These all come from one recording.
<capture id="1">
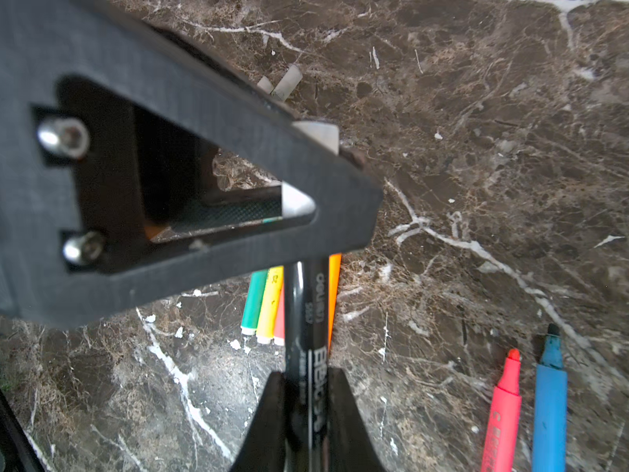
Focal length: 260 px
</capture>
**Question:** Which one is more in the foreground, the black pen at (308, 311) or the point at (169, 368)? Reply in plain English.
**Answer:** Looks like the black pen at (308, 311).

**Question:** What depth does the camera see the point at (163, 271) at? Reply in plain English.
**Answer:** Around 2.4 inches.

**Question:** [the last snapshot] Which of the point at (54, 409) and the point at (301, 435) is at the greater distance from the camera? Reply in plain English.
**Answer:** The point at (54, 409), it's more distant.

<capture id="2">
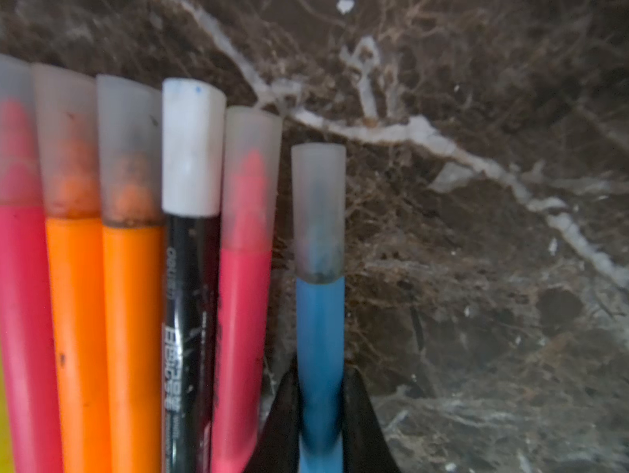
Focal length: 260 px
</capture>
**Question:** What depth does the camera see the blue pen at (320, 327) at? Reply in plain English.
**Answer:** Roughly 3.0 inches.

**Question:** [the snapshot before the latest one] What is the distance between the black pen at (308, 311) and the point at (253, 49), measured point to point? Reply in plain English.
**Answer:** I'd say 13.3 inches.

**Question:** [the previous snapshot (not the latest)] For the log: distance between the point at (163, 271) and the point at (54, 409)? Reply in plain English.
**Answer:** Close to 14.4 inches.

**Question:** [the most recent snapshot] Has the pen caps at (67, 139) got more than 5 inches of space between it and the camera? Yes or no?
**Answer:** No

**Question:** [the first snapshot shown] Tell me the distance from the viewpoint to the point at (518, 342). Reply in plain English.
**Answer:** Close to 7.5 inches.

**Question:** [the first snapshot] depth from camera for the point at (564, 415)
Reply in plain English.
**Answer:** It's about 6.6 inches away.

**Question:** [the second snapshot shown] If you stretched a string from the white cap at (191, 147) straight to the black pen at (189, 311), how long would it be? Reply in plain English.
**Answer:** Roughly 1.7 inches.

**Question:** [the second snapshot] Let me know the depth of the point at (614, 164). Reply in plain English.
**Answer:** Estimated at 3.1 inches.

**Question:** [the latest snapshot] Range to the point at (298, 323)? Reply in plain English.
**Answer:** About 3.2 inches from the camera.

